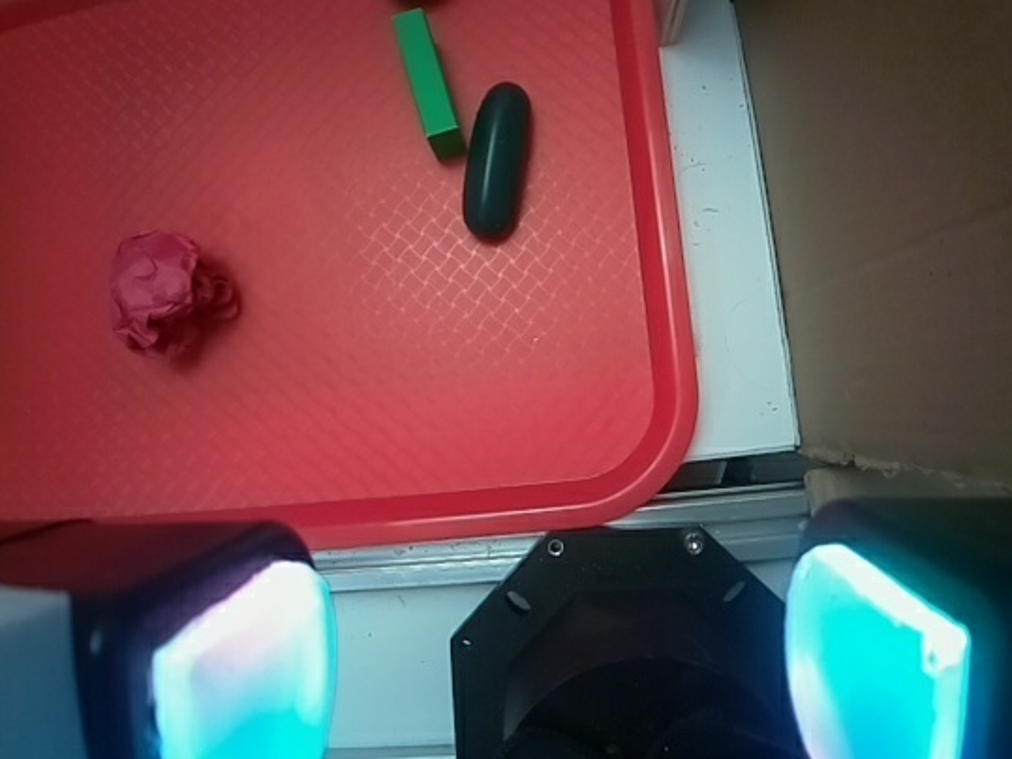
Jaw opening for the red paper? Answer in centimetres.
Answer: about 5.5cm
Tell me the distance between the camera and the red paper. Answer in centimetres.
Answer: about 26.7cm
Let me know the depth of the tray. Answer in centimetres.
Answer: about 29.3cm
